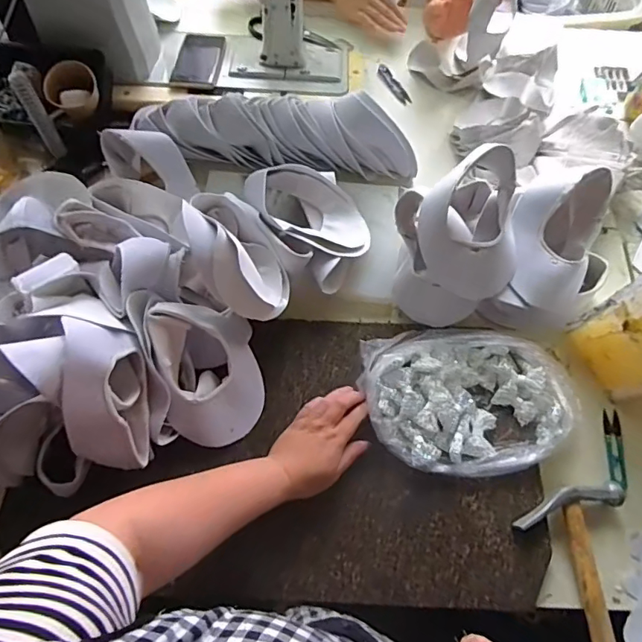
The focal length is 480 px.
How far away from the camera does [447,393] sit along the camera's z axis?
602 millimetres

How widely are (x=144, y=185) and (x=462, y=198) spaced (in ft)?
1.492

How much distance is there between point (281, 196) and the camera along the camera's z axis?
743mm

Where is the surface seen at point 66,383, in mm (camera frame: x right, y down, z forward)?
(-238, 58, 452)

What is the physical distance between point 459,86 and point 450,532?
2.445 ft

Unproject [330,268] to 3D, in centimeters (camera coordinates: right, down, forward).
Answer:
(1.2, -6.9, 63.3)

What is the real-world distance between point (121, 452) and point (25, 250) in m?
0.311

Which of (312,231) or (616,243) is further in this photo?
(616,243)

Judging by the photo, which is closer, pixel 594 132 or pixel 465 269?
pixel 465 269

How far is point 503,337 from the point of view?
2.051 feet

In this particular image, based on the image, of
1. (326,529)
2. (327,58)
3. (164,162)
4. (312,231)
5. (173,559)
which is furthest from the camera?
(327,58)

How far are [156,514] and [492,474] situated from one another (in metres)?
0.389

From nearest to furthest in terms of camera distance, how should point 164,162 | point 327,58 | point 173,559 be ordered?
point 173,559 < point 164,162 < point 327,58

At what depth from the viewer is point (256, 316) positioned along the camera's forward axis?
1.947 feet

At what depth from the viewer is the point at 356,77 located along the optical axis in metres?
0.883

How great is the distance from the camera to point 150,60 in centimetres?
84.6

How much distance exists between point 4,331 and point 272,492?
324 millimetres

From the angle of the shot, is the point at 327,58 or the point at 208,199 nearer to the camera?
the point at 208,199

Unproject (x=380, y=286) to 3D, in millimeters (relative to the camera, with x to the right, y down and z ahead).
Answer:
(92, -54, 748)

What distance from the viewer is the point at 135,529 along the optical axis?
0.382 meters

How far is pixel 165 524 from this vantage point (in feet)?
1.345

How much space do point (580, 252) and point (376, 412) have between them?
0.338m

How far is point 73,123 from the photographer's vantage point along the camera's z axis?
0.754 m
